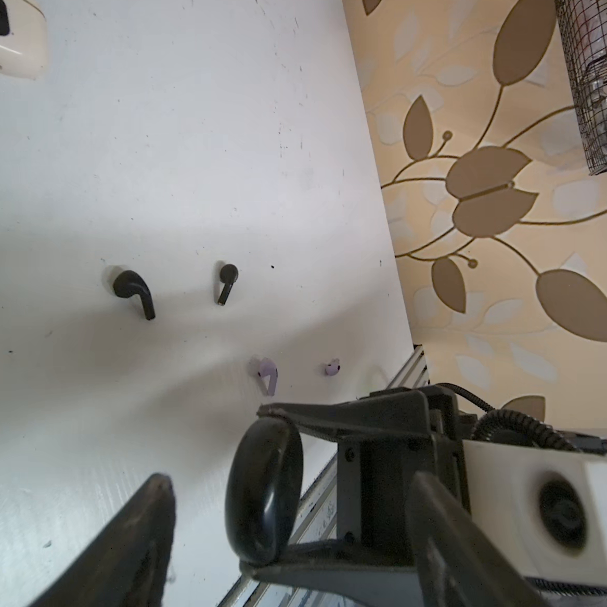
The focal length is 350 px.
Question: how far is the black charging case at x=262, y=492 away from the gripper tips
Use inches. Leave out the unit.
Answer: 1.2

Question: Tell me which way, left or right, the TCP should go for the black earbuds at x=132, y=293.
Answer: left

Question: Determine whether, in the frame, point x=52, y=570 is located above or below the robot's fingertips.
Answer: Below

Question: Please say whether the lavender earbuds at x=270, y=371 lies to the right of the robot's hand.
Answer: No

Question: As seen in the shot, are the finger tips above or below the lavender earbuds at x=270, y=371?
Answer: Below

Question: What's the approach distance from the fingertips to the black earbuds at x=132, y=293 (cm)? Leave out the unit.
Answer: 12.9

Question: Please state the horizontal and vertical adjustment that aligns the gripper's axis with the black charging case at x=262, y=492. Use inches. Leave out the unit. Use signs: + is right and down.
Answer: [-0.4, 0.9]

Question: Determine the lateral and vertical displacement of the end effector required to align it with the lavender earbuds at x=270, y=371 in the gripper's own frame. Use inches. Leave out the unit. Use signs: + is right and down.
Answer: [-0.7, 4.0]

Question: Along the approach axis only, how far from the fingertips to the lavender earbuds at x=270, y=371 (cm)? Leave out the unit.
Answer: 18.0

